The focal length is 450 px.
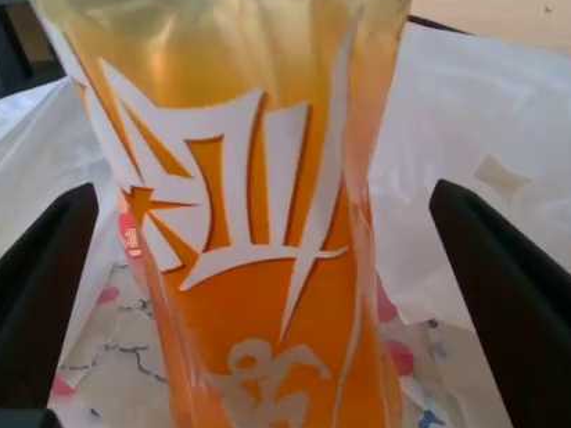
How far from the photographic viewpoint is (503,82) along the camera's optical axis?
0.17m

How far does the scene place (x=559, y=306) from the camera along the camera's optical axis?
9.1 centimetres

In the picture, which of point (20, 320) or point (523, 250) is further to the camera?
point (523, 250)

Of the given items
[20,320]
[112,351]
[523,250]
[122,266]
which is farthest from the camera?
[122,266]

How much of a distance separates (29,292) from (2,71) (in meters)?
0.58

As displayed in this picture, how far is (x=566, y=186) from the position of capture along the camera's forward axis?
140 mm

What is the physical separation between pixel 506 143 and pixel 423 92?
0.04 metres

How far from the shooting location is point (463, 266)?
115 millimetres

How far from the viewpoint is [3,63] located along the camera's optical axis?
0.52 m

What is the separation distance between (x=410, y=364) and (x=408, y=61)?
4.91 inches

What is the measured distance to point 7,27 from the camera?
500 millimetres

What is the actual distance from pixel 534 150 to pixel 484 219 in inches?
1.97

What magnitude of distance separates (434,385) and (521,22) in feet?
1.17

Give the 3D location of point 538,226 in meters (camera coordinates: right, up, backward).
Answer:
(0.074, -0.004, -0.145)

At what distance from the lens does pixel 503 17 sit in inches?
16.23

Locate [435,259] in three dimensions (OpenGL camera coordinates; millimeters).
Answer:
(52, -16, -167)

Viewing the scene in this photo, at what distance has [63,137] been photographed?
0.772 feet

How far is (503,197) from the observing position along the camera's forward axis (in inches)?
6.02

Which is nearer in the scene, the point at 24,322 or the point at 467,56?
the point at 24,322

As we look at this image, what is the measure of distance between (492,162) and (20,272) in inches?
5.63

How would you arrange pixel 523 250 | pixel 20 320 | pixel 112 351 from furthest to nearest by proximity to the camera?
pixel 112 351 → pixel 523 250 → pixel 20 320

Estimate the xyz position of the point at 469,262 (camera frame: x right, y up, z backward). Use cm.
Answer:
(4.2, -1.1, -11.2)
